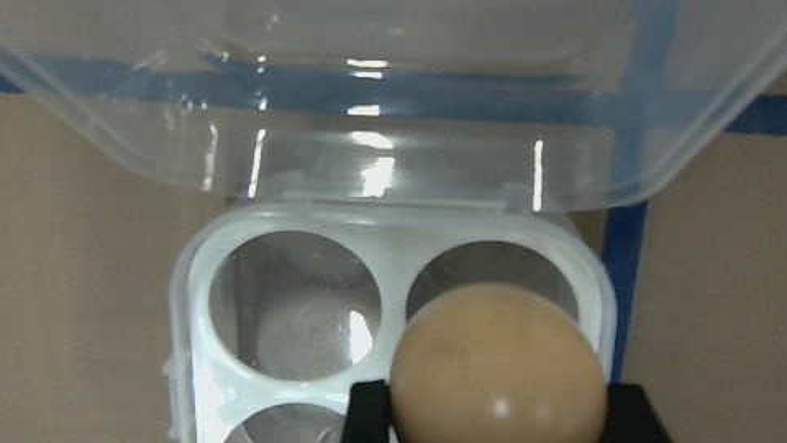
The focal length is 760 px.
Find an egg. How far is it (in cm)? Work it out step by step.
Location: (495, 379)
Endpoints: (392, 402), (605, 402)
Size in the image = 605 - 392 = 213 px
Physical size ≈ 3.8 cm
Depth = focal length * physical size / size in the image = 760 * 3.8 / 213 = 13.6 cm
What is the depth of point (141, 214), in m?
0.214
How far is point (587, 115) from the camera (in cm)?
19.8
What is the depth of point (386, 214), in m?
0.173
